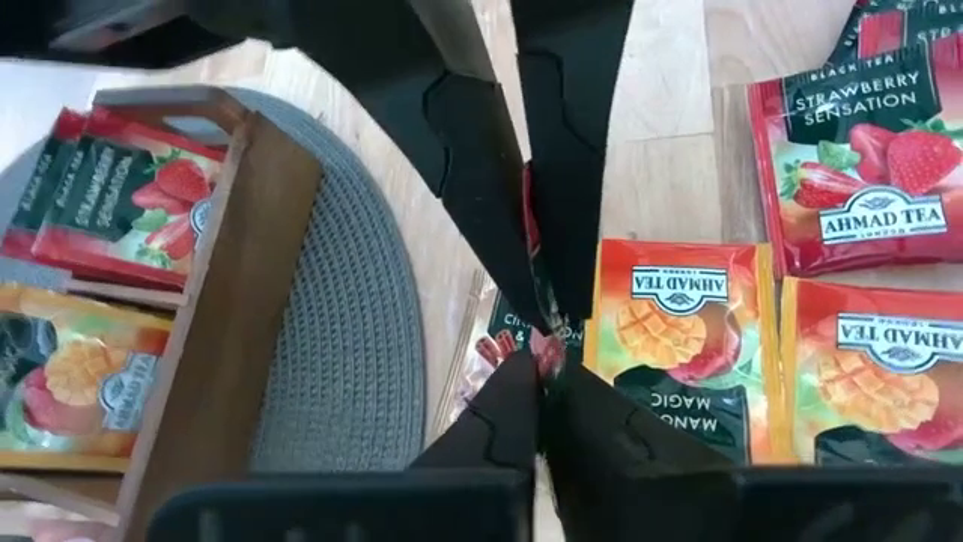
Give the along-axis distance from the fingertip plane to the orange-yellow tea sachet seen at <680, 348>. The orange-yellow tea sachet seen at <680, 348> is 5.0 cm ahead.
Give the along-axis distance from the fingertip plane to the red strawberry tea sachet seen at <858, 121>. The red strawberry tea sachet seen at <858, 121> is 7.5 cm ahead.
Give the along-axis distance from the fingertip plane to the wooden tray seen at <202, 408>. The wooden tray seen at <202, 408> is 5.9 cm ahead.
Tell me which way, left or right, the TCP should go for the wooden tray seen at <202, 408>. Left, I think.
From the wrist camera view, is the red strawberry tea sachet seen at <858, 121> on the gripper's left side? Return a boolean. False
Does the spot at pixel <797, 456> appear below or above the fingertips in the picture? In the picture, the spot at pixel <797, 456> is below the fingertips.
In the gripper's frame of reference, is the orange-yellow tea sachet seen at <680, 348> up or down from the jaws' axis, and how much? The TCP, moving up or down in the gripper's frame to center on the orange-yellow tea sachet seen at <680, 348>, needs to go 2.4 cm down.
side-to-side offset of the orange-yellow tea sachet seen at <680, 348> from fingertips Roughly 5.6 cm right for the orange-yellow tea sachet seen at <680, 348>.
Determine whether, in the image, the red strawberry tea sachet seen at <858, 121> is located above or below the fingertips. In the image, the red strawberry tea sachet seen at <858, 121> is above the fingertips.
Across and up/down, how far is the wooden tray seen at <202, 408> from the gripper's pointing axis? The in-plane displacement from the gripper axis to the wooden tray seen at <202, 408> amounts to 11.9 cm left and 5.5 cm down.
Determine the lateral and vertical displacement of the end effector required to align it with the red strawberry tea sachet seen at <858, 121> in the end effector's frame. The sideways and vertical offset from the gripper's axis to the red strawberry tea sachet seen at <858, 121> is 11.5 cm right and 4.9 cm up.
